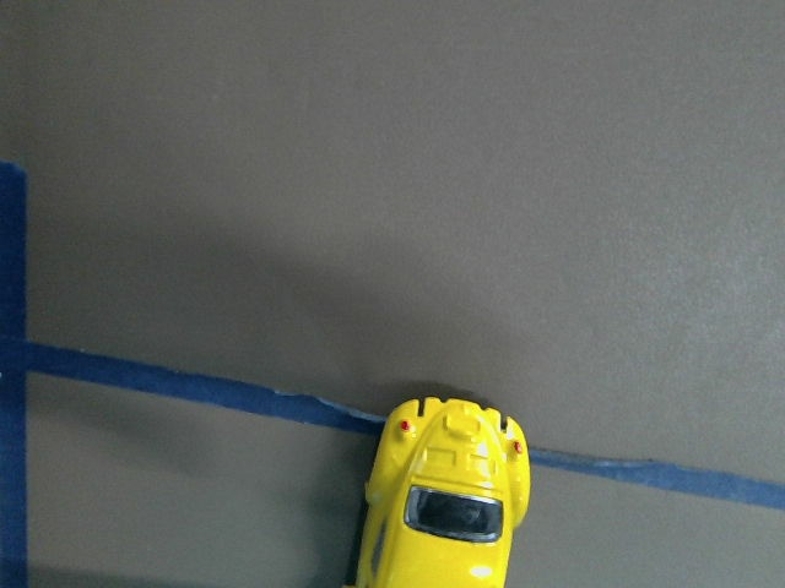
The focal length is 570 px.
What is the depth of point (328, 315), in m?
0.171
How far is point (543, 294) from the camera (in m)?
0.167
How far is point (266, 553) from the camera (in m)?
0.196
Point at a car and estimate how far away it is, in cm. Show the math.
Location: (448, 489)
Edge pixels: (365, 485), (523, 518)
Apparent span = √((523 − 365)² + (518 − 485)²) = 161 px
Physical span ≈ 4.6 cm
Depth = focal length × physical span ÷ apparent span = 570 × 4.6 ÷ 161 = 16.3 cm
